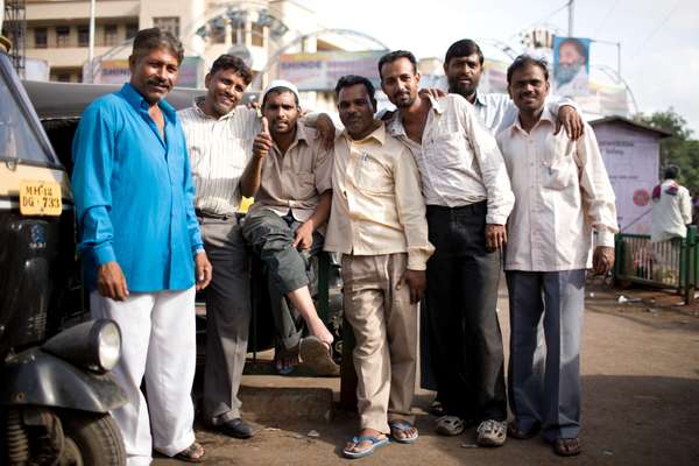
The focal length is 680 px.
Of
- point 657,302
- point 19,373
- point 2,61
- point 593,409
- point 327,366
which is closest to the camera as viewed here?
point 19,373

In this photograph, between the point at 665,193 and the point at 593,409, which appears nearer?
the point at 593,409

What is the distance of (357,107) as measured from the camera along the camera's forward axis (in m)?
3.94

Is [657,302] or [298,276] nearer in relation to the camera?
[298,276]

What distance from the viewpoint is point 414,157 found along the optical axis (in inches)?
159

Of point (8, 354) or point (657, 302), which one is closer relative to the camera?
point (8, 354)

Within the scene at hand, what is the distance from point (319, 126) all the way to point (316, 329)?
4.14 feet

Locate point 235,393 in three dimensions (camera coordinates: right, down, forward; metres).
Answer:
(-0.68, 0.96, 4.07)

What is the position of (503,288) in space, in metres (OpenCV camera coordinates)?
(2.65, 0.95, 11.68)

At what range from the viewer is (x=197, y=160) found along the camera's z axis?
3.99 metres

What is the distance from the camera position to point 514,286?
13.6 ft

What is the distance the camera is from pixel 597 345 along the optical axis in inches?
274

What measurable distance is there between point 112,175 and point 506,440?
268 cm

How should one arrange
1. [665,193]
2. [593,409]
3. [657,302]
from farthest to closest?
[665,193] → [657,302] → [593,409]

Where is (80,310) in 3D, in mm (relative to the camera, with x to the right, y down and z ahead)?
(-1458, 421, 3699)

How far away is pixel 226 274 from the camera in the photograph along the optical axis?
3.96 m

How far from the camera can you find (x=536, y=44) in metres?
26.8

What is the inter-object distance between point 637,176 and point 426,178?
37.1 ft

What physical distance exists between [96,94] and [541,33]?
79.6 ft

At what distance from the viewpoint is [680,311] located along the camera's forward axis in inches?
365

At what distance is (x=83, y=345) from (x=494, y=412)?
2.41 meters

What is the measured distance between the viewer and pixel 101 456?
2656 millimetres

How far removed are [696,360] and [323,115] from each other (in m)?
4.40
